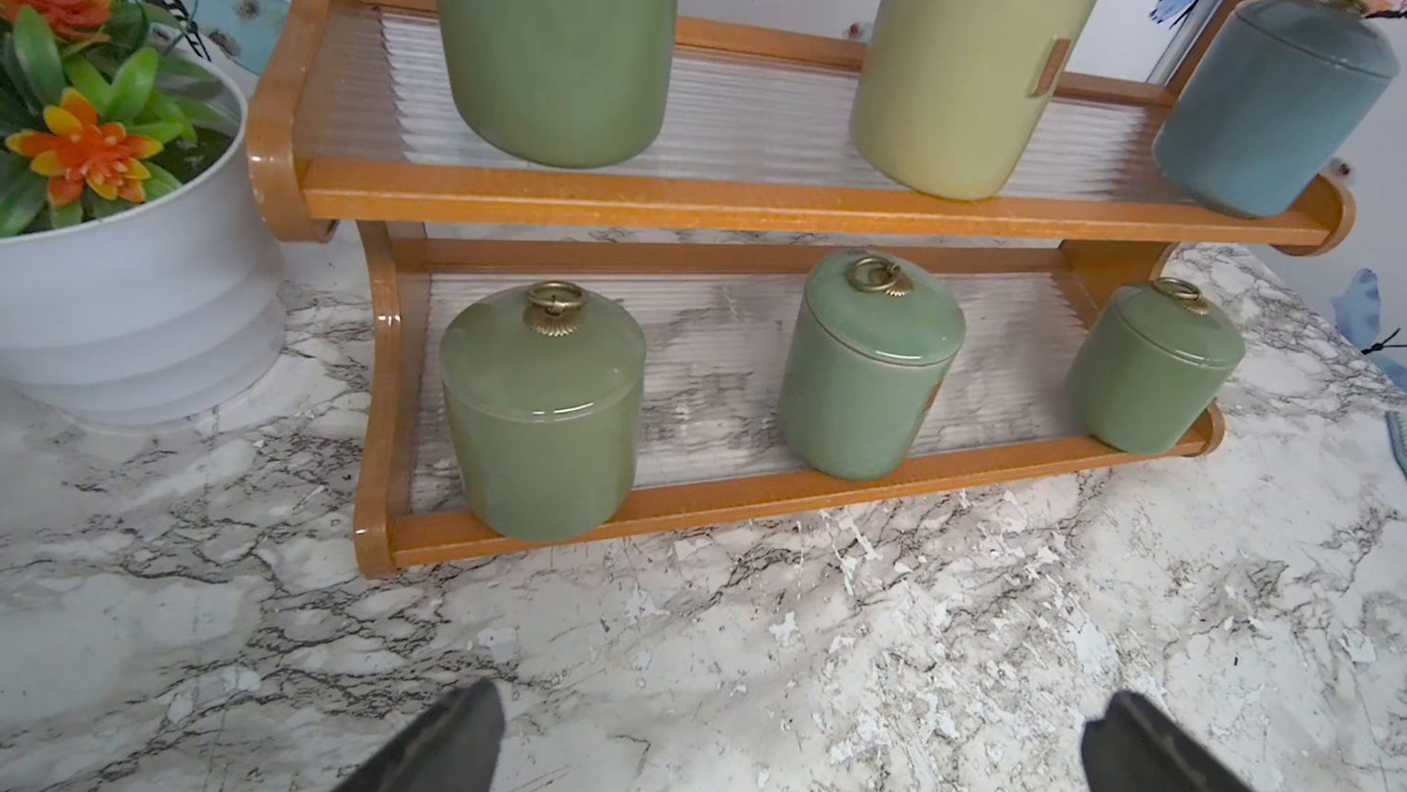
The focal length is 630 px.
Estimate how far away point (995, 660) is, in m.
0.313
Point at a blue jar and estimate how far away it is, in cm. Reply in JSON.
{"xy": [1297, 66], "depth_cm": 27.9}
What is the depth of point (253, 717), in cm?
23.0
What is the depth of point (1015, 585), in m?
0.343
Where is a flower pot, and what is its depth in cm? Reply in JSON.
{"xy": [124, 315], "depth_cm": 23.0}
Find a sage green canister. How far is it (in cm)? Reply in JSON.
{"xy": [547, 350], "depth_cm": 23.0}
